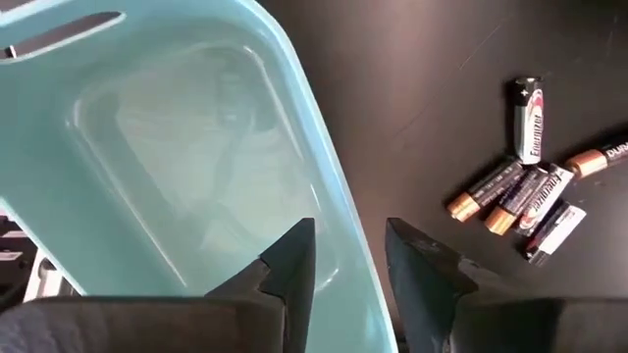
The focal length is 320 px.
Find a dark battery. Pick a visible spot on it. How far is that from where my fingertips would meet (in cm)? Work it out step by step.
Where the fingertips would meet: pixel (349, 231), depth ≈ 10.9 cm
Dark battery: pixel (489, 187), depth ≈ 19.5 cm
Forward = object depth - fingertip depth = 19.5 - 10.9 = 8.6 cm
Right of the fingertips ≈ 9.5 cm
Down from the fingertips ≈ -1.2 cm
Total distance = sqrt(forward^2 + right^2 + down^2) = sqrt(8.6^2 + 9.5^2 + (-1.2)^2) = 12.9 cm
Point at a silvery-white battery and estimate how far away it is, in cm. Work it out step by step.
Location: (528, 89)
Edge pixels: (528, 77), (528, 164)
Size in pixels = 164 - 77 = 87 px
Physical size ≈ 5.0 cm
Distance from the camera = focal length * physical size / size in pixels = 320 * 5.0 / 87 = 18.4 cm
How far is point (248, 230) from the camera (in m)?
0.202
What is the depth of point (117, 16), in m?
0.139
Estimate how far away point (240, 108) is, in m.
0.172
